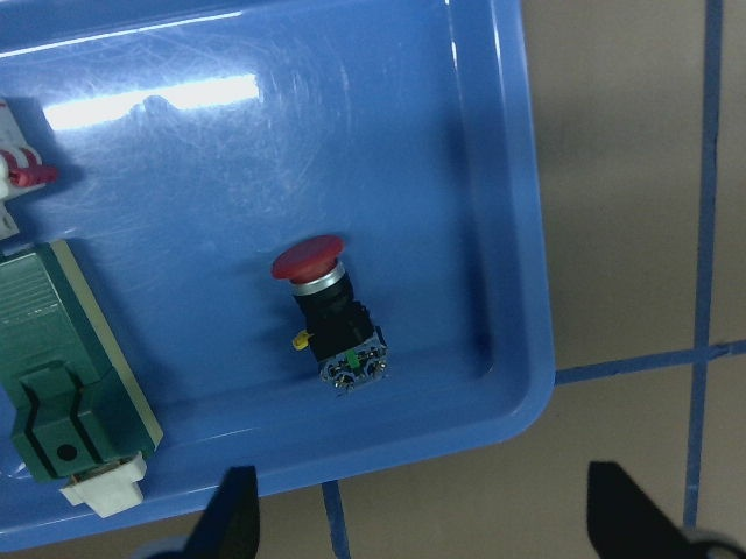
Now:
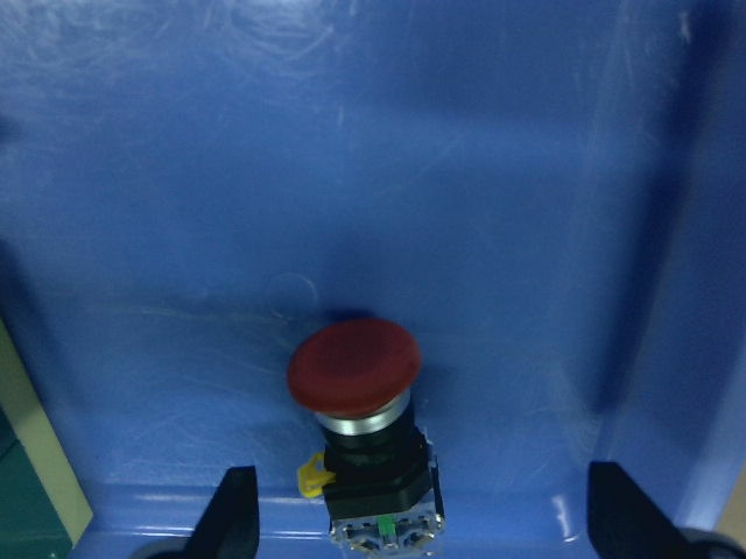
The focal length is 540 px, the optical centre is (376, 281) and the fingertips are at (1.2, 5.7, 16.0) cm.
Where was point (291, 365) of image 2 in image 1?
[272, 266]
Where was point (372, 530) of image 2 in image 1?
[345, 366]
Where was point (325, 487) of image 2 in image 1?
[309, 339]
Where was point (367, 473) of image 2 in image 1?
[332, 321]
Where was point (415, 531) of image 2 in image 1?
[371, 360]
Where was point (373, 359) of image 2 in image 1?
[318, 248]
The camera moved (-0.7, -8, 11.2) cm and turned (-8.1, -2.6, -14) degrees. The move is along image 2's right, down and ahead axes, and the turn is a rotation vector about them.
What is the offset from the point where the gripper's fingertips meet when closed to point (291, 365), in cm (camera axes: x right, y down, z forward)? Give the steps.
Same point in image 1: (272, 266)
Lens distortion: small
Without the rotation = (272, 266) rotated by (8.1, 2.6, 14) degrees = (312, 168)
Shift in y = 168 - 365 = -197 px
Pixels from centre = 168 - 281 = -113 px
Depth = (focal length * move down - pixels from centre * move ahead) / shift = (540 * (-8) - (-113) * 11.2) / (-197) = (-4320 - (-1265.6)) / (-197) = -3054.4 / (-197) = 15.5 cm
Right of the camera = (x - centre x) * depth / focal length = (291 - 376) * 15.5 / 540 = -2.4 cm
Down from the camera = (y - centre y) * depth / focal length = (365 - 281) * 15.5 / 540 = 2.4 cm
Offset = (right, down, depth) - fingertips = (-2.4, 2.4, 15.5) - (1.2, 5.7, 16.0) = (-3.6, -3.3, -0.5) cm
Between the fingers? no
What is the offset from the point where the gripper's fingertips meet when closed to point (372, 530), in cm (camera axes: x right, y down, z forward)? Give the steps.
Same point in image 1: (345, 366)
Lens distortion: small
Without the rotation = (345, 366) rotated by (8.1, 2.6, 14) degrees = (359, 283)
Shift in y = 283 - 530 = -247 px
Pixels from centre = 283 - 281 = 2 px
Depth = (focal length * move down - pixels from centre * move ahead) / shift = (540 * (-8) - 2 * 11.2) / (-247) = (-4320 - 22.4) / (-247) = -4342.4 / (-247) = 17.6 cm
Right of the camera = (x - centre x) * depth / focal length = (372 - 376) * 17.6 / 540 = -0.1 cm
Down from the camera = (y - centre y) * depth / focal length = (530 - 281) * 17.6 / 540 = 8.1 cm
Offset = (right, down, depth) - fingertips = (-0.1, 8.1, 17.6) - (1.2, 5.7, 16.0) = (-1.3, 2.4, 1.6) cm
Between the fingers? no
